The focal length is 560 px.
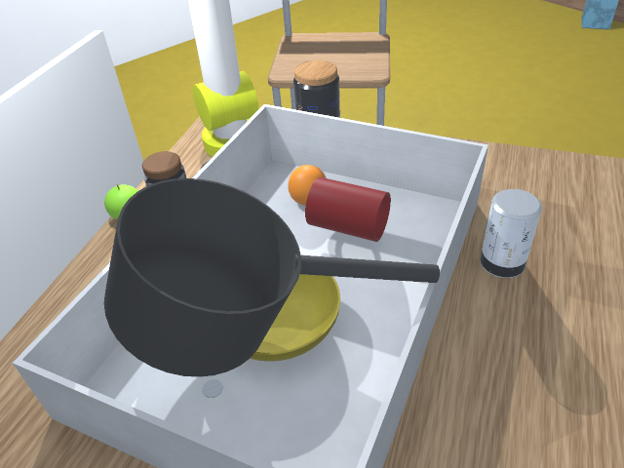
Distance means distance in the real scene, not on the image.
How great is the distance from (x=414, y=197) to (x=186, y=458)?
1.921 ft

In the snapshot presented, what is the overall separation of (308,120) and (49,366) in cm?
57.1

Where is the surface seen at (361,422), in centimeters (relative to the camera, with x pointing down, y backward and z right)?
(22.6, -67.2, 5.9)

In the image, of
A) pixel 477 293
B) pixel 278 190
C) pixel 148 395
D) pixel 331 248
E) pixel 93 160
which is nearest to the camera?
pixel 148 395

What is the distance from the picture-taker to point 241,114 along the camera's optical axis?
1062mm

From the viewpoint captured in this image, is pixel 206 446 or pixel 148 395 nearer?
pixel 206 446

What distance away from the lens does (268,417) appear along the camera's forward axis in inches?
26.90

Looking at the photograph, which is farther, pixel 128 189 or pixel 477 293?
pixel 128 189

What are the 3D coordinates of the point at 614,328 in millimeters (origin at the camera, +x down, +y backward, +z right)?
(127, -757, 408)

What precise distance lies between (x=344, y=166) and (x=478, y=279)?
32.7 cm

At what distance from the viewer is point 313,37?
7.394ft

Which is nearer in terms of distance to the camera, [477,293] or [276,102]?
[477,293]

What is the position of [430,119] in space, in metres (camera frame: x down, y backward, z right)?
(-0.534, -2.612, 0.552)

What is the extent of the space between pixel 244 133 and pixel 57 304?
40.4cm

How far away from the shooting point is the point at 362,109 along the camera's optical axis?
8.897 feet

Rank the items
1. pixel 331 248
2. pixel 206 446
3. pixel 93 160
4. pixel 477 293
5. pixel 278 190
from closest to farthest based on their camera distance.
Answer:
pixel 206 446
pixel 477 293
pixel 331 248
pixel 278 190
pixel 93 160

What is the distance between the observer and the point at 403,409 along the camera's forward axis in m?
0.68

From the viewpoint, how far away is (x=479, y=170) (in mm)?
842

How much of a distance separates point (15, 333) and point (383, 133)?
2.115 ft

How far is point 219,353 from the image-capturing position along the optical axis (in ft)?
1.92

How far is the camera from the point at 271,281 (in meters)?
0.69

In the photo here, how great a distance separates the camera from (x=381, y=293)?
32.30 inches

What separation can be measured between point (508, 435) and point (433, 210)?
1.336 ft
